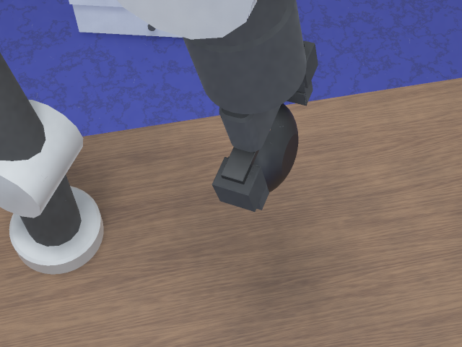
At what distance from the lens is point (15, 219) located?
36.21 inches

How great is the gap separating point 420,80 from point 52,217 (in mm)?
1665

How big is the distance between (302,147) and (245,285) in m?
0.233

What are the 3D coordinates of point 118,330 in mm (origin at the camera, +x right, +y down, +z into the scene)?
(-141, 195, 878)

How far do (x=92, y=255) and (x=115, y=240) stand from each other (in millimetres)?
37

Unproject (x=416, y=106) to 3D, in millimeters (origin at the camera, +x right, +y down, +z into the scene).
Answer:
(280, -101, 1065)

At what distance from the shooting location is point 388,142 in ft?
3.379

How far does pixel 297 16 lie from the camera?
42.7 centimetres

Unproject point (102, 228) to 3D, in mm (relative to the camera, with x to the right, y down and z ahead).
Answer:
(-171, 73, 935)

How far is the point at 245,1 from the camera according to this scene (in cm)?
33.4

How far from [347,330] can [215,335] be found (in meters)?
0.165

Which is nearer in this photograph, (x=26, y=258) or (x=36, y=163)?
(x=36, y=163)

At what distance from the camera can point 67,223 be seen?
2.868 ft

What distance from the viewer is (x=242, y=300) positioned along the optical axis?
0.900 metres

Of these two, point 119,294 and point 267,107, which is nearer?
point 267,107

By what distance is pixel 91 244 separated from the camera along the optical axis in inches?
35.64

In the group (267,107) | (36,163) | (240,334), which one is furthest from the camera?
(240,334)

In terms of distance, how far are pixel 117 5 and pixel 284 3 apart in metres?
1.875

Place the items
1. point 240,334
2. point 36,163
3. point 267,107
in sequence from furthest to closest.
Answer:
point 240,334, point 36,163, point 267,107

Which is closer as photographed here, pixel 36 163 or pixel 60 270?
pixel 36 163

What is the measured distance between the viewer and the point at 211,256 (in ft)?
3.058

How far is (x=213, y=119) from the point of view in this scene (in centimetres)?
105.0

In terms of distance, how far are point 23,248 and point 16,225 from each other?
0.035 metres
